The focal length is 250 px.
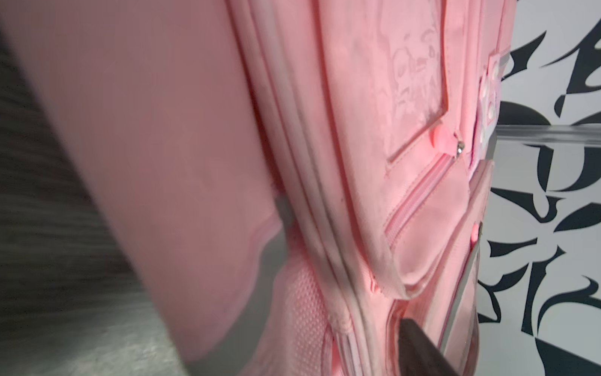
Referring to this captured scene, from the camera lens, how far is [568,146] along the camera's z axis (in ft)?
1.897

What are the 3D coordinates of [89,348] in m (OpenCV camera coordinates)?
(-0.072, 0.052, 0.095)

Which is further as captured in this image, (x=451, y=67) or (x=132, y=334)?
(x=451, y=67)

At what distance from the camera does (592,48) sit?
1.219ft

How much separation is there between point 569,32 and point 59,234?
0.628 m

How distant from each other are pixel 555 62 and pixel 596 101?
6.55 inches

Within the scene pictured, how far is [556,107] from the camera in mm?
527

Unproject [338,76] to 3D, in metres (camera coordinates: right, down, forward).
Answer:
(0.010, -0.026, 0.062)

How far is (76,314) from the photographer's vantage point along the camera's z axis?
0.298 ft

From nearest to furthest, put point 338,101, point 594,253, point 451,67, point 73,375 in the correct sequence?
point 338,101 < point 73,375 < point 451,67 < point 594,253

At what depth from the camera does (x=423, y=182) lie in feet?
0.412

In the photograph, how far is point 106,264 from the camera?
0.309 feet

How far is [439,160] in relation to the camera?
0.141 m

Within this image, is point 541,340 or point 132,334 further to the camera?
point 541,340

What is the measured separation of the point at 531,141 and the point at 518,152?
3.8 cm

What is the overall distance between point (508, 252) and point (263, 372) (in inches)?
31.17

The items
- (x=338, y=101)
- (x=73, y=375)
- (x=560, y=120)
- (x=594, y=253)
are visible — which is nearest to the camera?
(x=338, y=101)

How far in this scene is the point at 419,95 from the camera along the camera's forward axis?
4.42 inches

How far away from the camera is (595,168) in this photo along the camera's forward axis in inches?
21.07

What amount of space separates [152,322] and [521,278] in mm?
802

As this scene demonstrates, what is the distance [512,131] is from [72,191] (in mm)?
886

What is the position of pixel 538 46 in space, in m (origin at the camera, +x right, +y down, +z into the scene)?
(0.421, -0.234, 0.404)

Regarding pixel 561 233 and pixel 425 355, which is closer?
pixel 425 355
